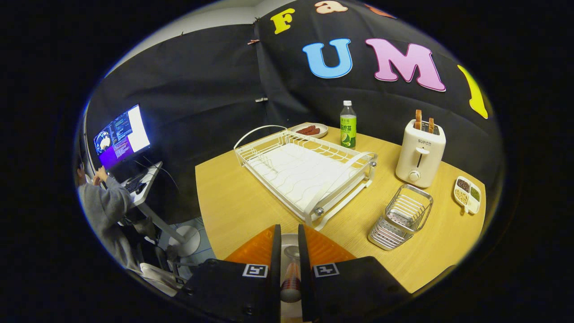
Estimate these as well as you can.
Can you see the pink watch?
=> No
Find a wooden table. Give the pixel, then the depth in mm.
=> (232, 206), 369 mm
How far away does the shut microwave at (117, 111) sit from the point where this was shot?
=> I can't tell, because I don't see any shut microwave.
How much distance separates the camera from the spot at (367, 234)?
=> Looks like 228 mm.
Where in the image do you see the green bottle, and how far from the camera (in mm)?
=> (348, 126), 455 mm
